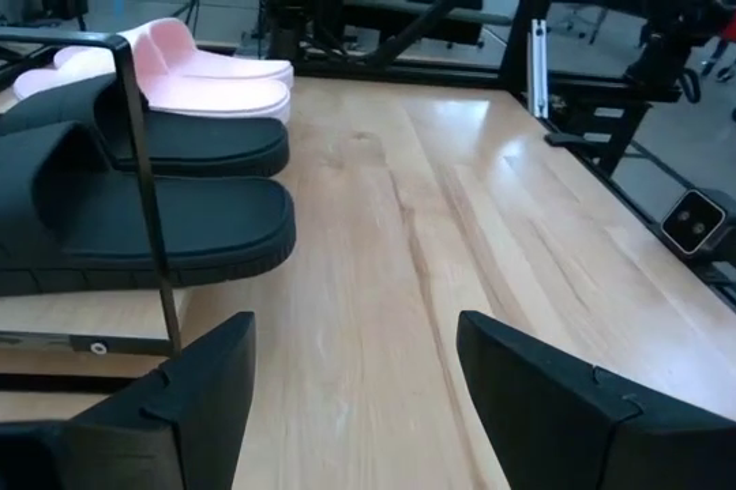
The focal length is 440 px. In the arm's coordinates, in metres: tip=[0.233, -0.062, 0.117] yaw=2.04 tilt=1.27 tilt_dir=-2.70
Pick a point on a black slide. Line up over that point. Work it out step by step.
Black slide: at (10, 223)
Where the gripper would land: below the image
Offset right in the image: about -0.150 m
Offset up in the image: about 0.094 m
Image right, in the arm's axes = (cos(yaw), sin(yaw)) = (cos(2.04), sin(2.04)) = (-0.452, 0.892)
Image up, in the arm's axes = (-sin(yaw), cos(yaw)) = (-0.892, -0.452)
Move = offset right * image right + offset up * image up = -0.150 * (-0.452, 0.892) + 0.094 * (-0.892, -0.452) = (-0.016, -0.176) m
Goal = tip + move = (0.233, -0.062) + (-0.016, -0.176) = (0.217, -0.238) m
Distance to move = sqrt((-0.016)^2 + (-0.176)^2) = 0.177 m
Lined up already (within 0.02 m)? 0.177 >= 0.02, so no
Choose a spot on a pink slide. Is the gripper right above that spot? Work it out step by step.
Pink slide: at (195, 63)
Where the gripper would land: below the image
Offset right in the image: about -0.138 m
Offset up in the image: about 0.422 m
Image right, in the arm's axes = (cos(yaw), sin(yaw)) = (cos(2.04), sin(2.04)) = (-0.452, 0.892)
Image up, in the arm's axes = (-sin(yaw), cos(yaw)) = (-0.892, -0.452)
Move = offset right * image right + offset up * image up = -0.138 * (-0.452, 0.892) + 0.422 * (-0.892, -0.452) = (-0.314, -0.314) m
Goal = tip + move = (0.233, -0.062) + (-0.314, -0.314) = (-0.081, -0.376) m
Distance to move = sqrt((-0.314)^2 + (-0.314)^2) = 0.444 m
Lined up (within 0.02 m)? 0.444 >= 0.02, so no
